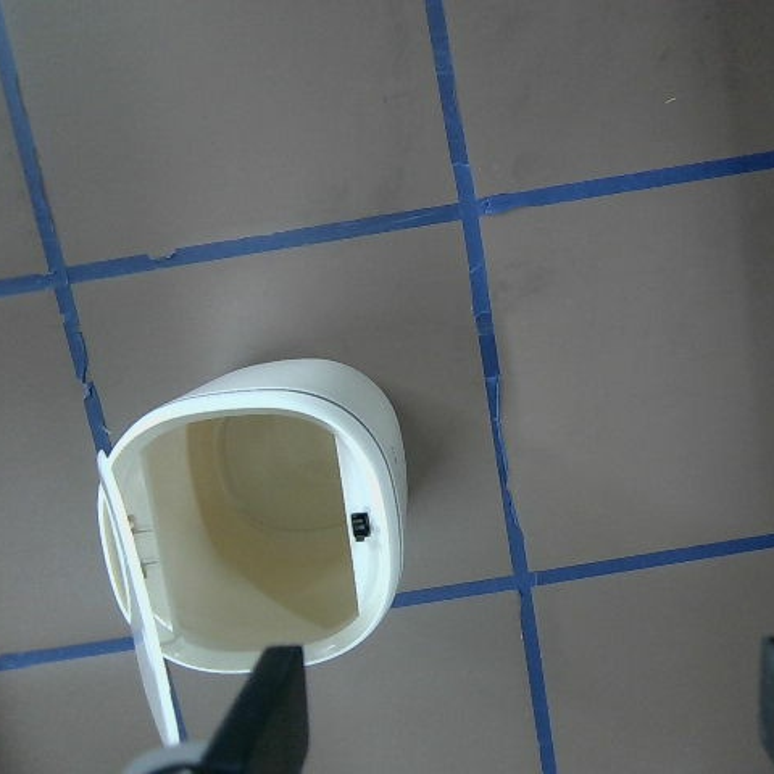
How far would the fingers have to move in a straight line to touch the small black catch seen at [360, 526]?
The gap is 17.6 cm.

